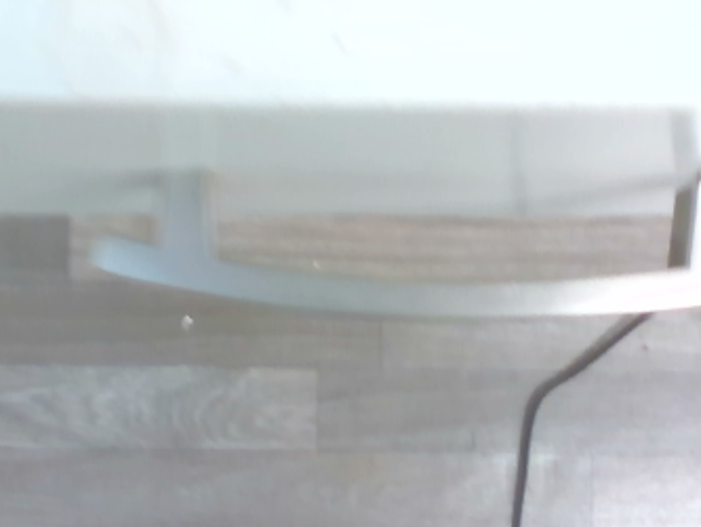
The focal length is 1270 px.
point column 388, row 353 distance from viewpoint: 99.2 cm
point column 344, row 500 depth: 98.0 cm
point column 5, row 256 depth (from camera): 97.7 cm
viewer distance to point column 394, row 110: 19.9 cm
